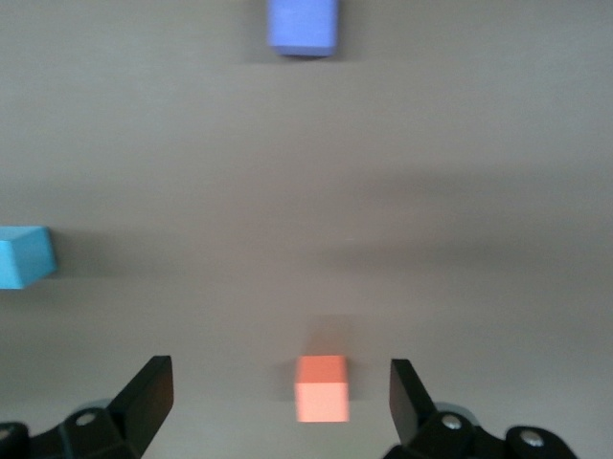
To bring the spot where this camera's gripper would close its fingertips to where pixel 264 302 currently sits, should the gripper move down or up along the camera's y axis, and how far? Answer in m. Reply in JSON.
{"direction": "down", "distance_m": 0.037}

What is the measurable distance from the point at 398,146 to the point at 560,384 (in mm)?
426

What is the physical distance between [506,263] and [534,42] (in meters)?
0.26

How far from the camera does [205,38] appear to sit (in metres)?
0.40

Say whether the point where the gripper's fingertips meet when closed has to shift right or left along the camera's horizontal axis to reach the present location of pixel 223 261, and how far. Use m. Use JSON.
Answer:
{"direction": "left", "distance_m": 0.101}

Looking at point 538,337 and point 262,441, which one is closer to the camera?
point 538,337

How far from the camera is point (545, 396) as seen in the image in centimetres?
53.9

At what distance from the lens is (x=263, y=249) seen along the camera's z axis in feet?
1.57

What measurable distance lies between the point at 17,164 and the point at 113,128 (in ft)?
0.44

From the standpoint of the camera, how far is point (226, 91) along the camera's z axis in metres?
0.42

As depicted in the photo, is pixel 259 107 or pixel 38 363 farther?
pixel 38 363

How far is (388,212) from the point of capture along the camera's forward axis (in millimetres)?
460

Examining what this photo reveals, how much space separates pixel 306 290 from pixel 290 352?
3.98 inches

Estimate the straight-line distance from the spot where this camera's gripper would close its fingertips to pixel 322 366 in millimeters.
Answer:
368

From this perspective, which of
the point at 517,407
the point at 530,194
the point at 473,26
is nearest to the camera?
the point at 473,26

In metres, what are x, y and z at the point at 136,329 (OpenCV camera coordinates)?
(-0.243, 0.139, 0.520)

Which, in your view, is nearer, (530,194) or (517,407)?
(530,194)

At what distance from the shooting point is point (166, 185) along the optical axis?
45.6 cm

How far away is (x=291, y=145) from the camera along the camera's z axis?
43.7 cm

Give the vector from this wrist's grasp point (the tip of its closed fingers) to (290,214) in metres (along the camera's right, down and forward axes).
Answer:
(-0.012, -0.080, 0.300)

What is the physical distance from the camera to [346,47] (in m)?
0.40

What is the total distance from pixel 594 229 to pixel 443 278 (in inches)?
7.63

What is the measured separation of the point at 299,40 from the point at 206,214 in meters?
0.23

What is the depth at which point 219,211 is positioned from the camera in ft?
1.52

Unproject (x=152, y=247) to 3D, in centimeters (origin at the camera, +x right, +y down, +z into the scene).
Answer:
(-20.3, 2.1, 48.1)

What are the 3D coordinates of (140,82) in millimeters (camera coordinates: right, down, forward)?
(-192, -169, 419)

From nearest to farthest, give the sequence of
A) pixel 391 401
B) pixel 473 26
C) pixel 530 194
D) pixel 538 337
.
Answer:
pixel 391 401 < pixel 473 26 < pixel 530 194 < pixel 538 337
